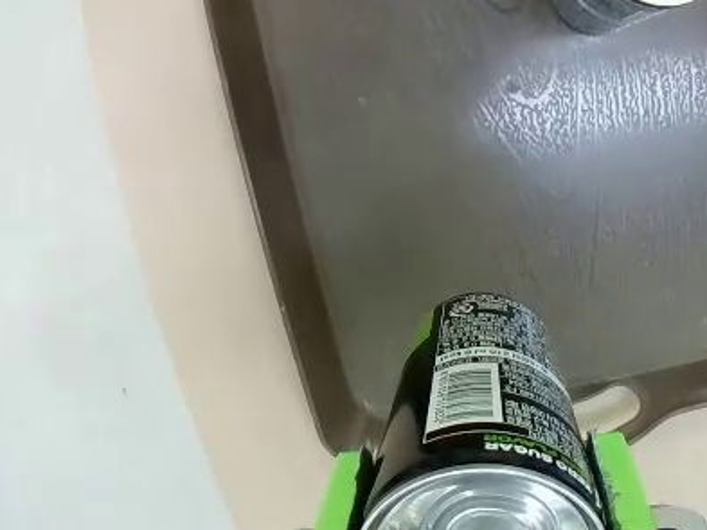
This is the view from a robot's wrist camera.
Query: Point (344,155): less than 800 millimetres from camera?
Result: Yes.
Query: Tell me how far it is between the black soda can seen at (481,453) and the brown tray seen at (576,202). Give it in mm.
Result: 256 millimetres.
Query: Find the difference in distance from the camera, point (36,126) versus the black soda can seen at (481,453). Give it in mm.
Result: 267 millimetres.
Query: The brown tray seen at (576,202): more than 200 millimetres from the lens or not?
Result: Yes.
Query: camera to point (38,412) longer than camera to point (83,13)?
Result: Yes.
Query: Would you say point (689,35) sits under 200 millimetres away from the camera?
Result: No.
